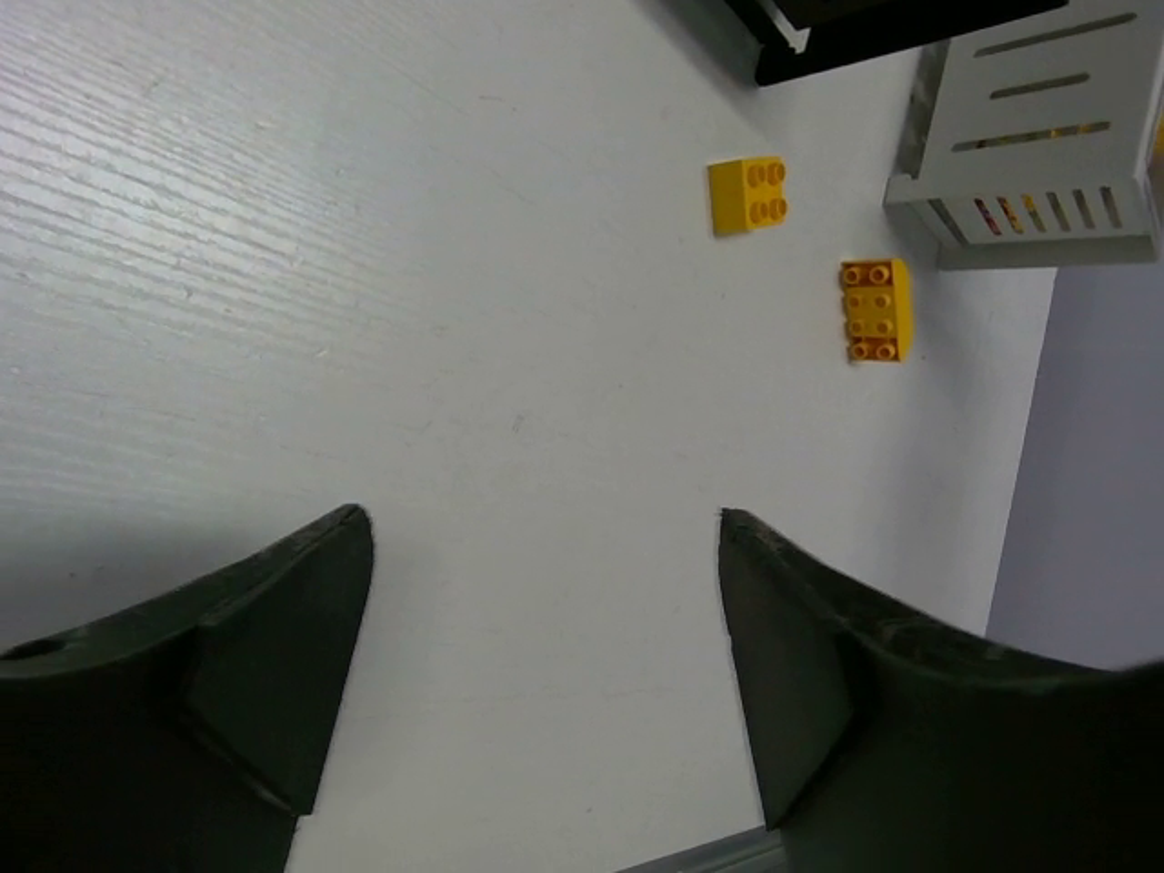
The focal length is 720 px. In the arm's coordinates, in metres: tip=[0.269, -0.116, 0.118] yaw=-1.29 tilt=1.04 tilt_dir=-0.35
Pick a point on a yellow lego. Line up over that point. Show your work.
Yellow lego: at (750, 200)
Spot straight below the gripper: (316, 469)
Error right in the image ≈ 0.197 m
Error up in the image ≈ 0.108 m
Image right, in the arm's axes = (cos(yaw), sin(yaw)) = (cos(-1.29), sin(-1.29)) = (0.277, -0.961)
Image up, in the arm's axes = (-sin(yaw), cos(yaw)) = (0.961, 0.277)
Move = error right × image right + error up × image up = 0.197 × (0.277, -0.961) + 0.108 × (0.961, 0.277) = (0.158, -0.159) m
Goal = tip + move = (0.269, -0.116) + (0.158, -0.159) = (0.427, -0.275) m
Length of the move = √(0.158² + (-0.159)²) = 0.224 m
Lined up already (within 0.02 m)? 0.224 ≥ 0.02, so no
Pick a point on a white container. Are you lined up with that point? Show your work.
White container: at (1037, 171)
Spot straight below the gripper: (316, 469)
Error right in the image ≈ 0.374 m
Error up in the image ≈ 0.141 m
Image right, in the arm's axes = (cos(yaw), sin(yaw)) = (cos(-1.29), sin(-1.29)) = (0.277, -0.961)
Image up, in the arm's axes = (-sin(yaw), cos(yaw)) = (0.961, 0.277)
Move = error right × image right + error up × image up = 0.374 × (0.277, -0.961) + 0.141 × (0.961, 0.277) = (0.239, -0.320) m
Goal = tip + move = (0.269, -0.116) + (0.239, -0.320) = (0.508, -0.436) m
Length of the move = √(0.239² + (-0.320)²) = 0.399 m
Lined up (within 0.02 m)? 0.399 ≥ 0.02, so no
